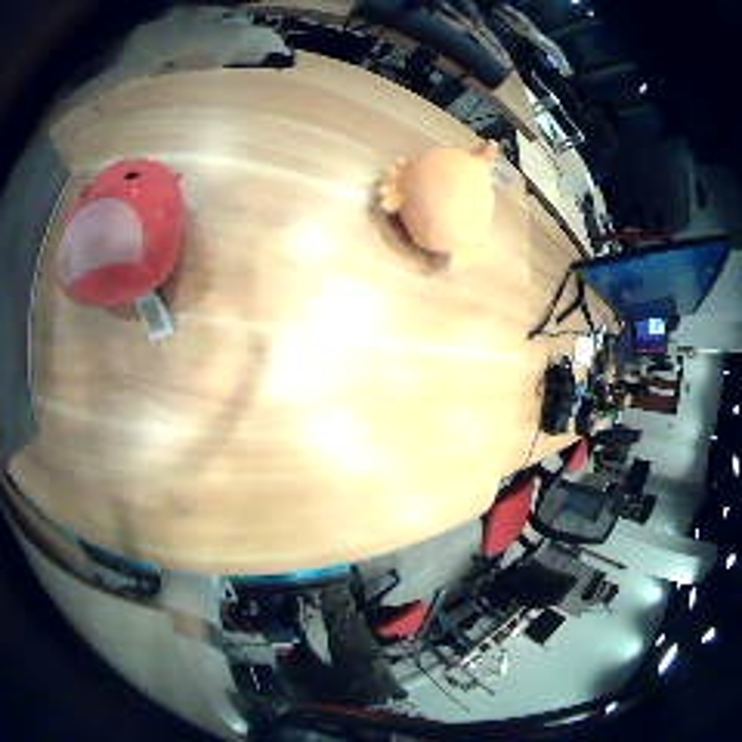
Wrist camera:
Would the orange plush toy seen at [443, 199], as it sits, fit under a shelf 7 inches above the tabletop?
Yes.
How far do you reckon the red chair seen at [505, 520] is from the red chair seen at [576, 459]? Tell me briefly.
Looks like 43.5 inches.
